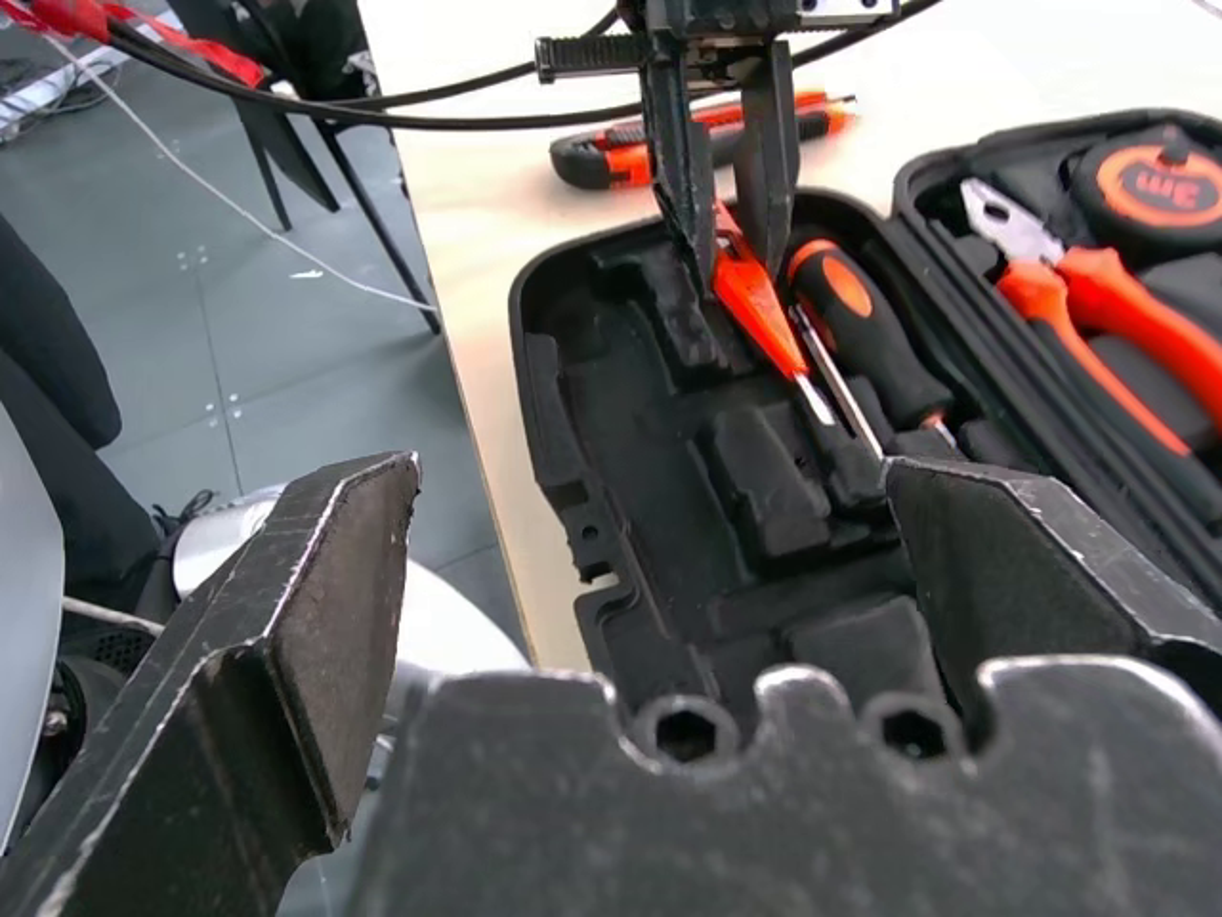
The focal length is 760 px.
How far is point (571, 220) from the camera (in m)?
0.34
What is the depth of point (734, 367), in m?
0.26
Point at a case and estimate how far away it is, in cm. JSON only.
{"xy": [739, 562], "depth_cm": 22.0}
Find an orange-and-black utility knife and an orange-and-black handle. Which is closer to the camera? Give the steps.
Orange-and-black utility knife: pixel (596, 161), depth ≈ 33.6 cm
Orange-and-black handle: pixel (860, 325), depth ≈ 24.8 cm
Depths: 24.8 < 33.6
Answer: orange-and-black handle
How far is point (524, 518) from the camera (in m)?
0.24
